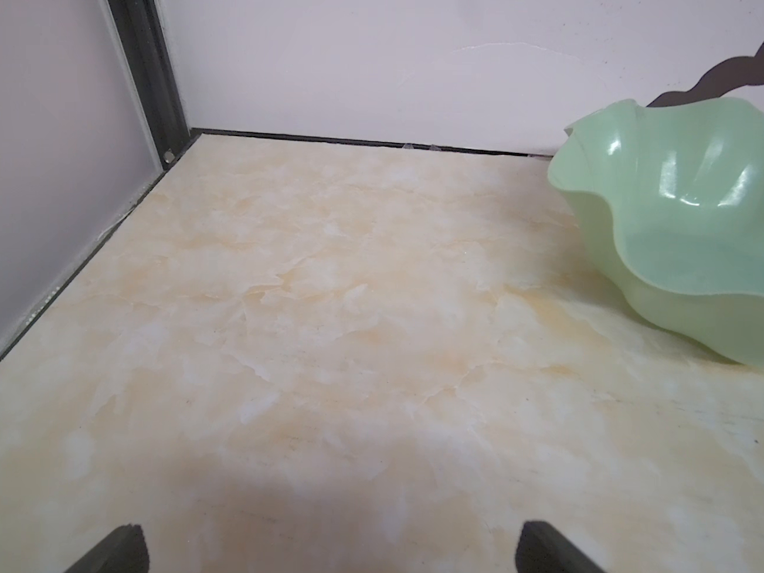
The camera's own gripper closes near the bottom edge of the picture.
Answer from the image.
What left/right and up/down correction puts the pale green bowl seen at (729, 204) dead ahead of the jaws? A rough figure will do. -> 30 cm to the right / 3 cm up
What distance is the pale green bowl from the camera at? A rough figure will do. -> 29 cm
